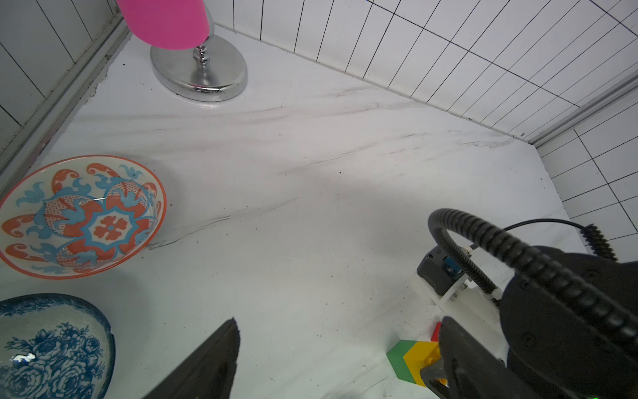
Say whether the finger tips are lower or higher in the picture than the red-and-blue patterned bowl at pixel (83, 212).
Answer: In the picture, the finger tips appear lower than the red-and-blue patterned bowl at pixel (83, 212).
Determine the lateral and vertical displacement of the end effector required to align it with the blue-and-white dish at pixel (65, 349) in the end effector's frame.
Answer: The in-plane displacement from the gripper axis to the blue-and-white dish at pixel (65, 349) amounts to 242 millimetres left and 117 millimetres down.
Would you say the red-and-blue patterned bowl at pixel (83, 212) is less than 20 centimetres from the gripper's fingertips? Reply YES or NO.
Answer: NO
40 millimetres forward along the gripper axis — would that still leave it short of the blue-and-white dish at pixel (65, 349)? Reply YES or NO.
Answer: YES
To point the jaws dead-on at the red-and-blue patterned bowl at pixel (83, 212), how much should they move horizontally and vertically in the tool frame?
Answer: The sideways and vertical offset from the gripper's axis to the red-and-blue patterned bowl at pixel (83, 212) is 269 millimetres left and 33 millimetres down.
